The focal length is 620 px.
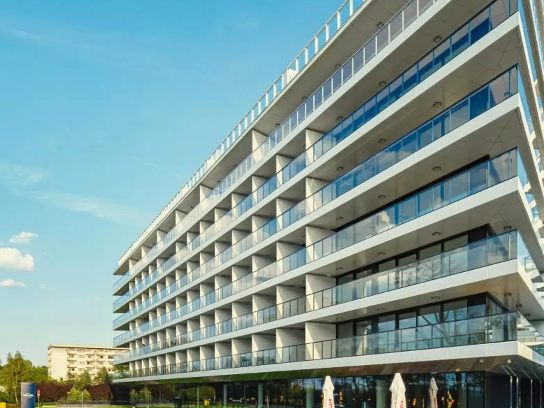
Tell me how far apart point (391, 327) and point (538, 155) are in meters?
10.3

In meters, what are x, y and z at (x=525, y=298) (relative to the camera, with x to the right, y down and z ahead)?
(10.90, 3.98, 27.24)

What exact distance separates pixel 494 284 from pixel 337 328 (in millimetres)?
12810

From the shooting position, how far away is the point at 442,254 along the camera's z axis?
2336cm

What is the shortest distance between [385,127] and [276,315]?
1464 cm

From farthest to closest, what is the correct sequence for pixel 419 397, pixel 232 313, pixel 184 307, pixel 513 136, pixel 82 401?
1. pixel 82 401
2. pixel 184 307
3. pixel 232 313
4. pixel 419 397
5. pixel 513 136

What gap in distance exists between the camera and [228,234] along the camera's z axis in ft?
153

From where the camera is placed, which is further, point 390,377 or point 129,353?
point 129,353

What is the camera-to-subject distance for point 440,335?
2376 cm

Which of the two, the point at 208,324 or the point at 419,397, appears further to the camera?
the point at 208,324

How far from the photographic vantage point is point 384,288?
86.8ft

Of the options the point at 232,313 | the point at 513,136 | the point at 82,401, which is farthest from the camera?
the point at 82,401

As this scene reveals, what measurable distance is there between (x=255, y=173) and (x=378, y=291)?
17.2 metres

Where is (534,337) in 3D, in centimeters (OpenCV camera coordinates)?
(1060, 532, 2574)

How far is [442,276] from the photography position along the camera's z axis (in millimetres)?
23338

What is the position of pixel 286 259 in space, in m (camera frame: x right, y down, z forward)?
(0.82, 3.11, 35.69)

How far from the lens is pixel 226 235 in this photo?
4712cm

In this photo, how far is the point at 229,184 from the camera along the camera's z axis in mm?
46143

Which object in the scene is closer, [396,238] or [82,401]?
[396,238]

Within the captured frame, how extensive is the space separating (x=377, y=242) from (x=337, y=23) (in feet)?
36.9

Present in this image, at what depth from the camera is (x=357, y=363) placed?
28.3 meters

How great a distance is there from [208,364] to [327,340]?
58.7ft

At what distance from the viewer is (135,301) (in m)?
80.4
